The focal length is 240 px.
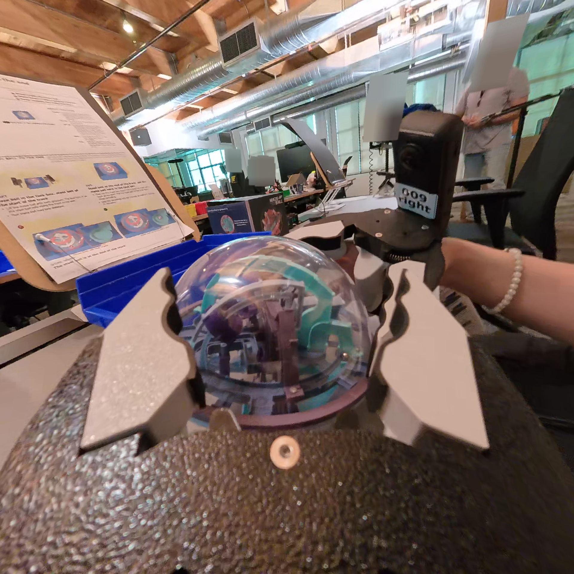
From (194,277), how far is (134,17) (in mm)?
5480

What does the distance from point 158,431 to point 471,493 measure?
0.228 ft

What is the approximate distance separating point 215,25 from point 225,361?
561.4cm

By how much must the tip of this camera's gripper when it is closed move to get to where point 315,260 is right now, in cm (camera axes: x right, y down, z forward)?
(1.8, -0.3, 0.4)

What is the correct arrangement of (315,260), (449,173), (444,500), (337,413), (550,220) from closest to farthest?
(444,500) < (337,413) < (315,260) < (449,173) < (550,220)

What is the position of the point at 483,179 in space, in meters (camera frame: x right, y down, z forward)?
(1.009, -0.551, 1.238)

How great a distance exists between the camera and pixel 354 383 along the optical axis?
14.0cm

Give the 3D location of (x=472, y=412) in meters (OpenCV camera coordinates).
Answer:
(0.047, 0.032, 0.061)

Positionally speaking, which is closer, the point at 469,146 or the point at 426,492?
the point at 426,492

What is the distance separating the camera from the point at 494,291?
0.864ft

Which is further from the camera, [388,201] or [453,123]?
[388,201]

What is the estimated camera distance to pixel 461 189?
3.72 metres

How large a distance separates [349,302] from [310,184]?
4803mm

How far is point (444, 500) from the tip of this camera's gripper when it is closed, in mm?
125

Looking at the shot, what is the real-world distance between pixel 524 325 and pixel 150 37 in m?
5.91

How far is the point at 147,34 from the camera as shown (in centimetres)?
377.2

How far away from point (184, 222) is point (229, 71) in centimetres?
437.2

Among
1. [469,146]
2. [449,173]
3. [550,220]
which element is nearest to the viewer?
[449,173]

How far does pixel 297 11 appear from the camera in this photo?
2914 mm

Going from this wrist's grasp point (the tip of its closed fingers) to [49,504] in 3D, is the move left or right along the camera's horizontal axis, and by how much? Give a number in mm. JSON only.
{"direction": "left", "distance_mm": 45}

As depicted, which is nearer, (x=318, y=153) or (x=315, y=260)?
(x=315, y=260)

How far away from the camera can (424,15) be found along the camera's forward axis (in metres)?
4.04

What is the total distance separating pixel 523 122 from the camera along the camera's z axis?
4.492 ft

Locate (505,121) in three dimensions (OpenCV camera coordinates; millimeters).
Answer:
(2086, -1582, 2298)

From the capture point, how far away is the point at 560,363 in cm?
28.2

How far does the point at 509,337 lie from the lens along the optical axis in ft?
1.12

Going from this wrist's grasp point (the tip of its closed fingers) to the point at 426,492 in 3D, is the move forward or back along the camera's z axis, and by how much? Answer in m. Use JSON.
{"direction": "back", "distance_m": 0.108}
